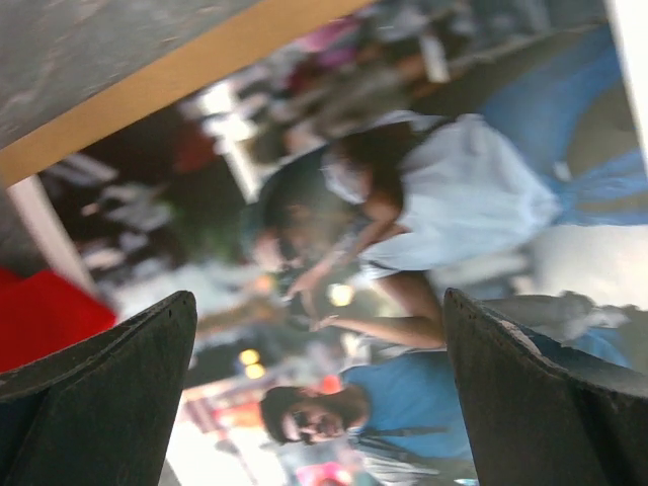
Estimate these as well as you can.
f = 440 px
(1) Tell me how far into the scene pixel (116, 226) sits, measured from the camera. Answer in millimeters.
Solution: 222 mm.
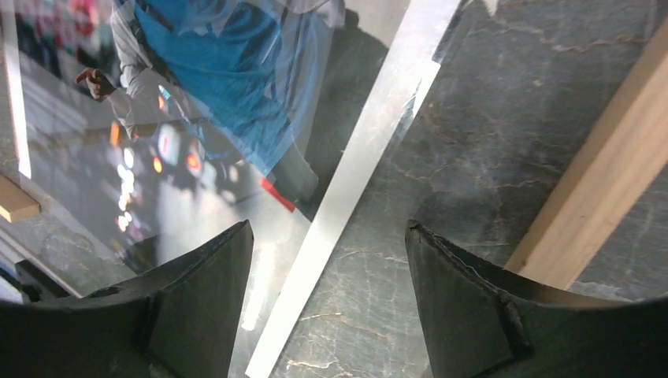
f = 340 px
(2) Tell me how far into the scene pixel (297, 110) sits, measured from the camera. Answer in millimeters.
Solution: 157 mm.
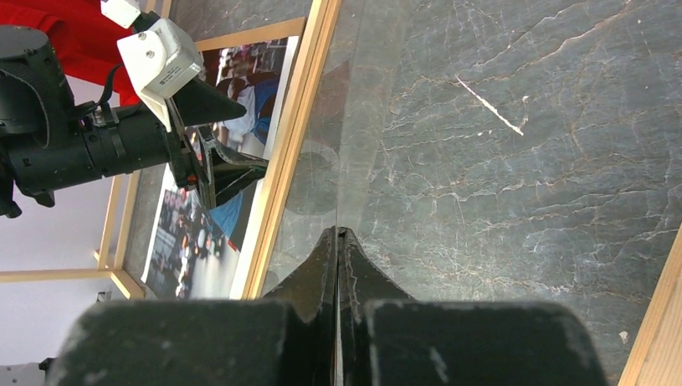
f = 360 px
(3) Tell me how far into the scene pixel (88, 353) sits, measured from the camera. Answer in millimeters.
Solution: 31 mm.
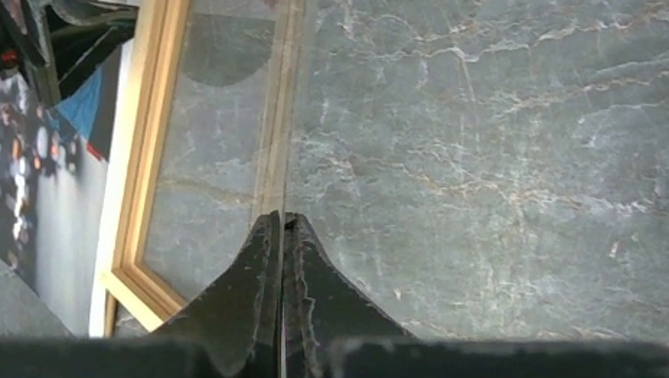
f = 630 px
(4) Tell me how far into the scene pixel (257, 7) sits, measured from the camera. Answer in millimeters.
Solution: 316 mm.
